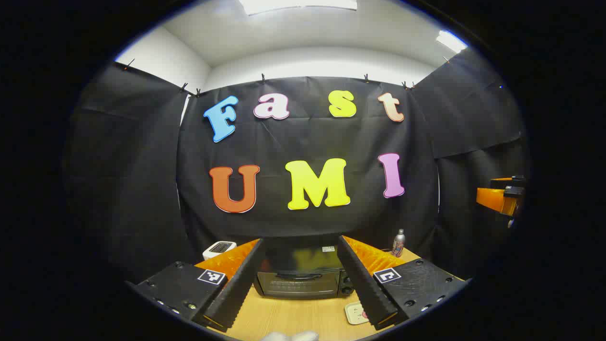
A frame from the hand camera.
depth from camera for the black electric oven @ (301, 279) -> 31.8 centimeters
depth from camera for the white toaster @ (218, 248) -> 53.1 centimeters
depth from camera for the point at (404, 187) -> 75.3 centimeters
depth from camera for the small silver bottle @ (398, 242) -> 52.3 centimeters
depth from camera for the point at (425, 174) -> 71.5 centimeters
depth from camera for the point at (212, 249) -> 50.2 centimeters
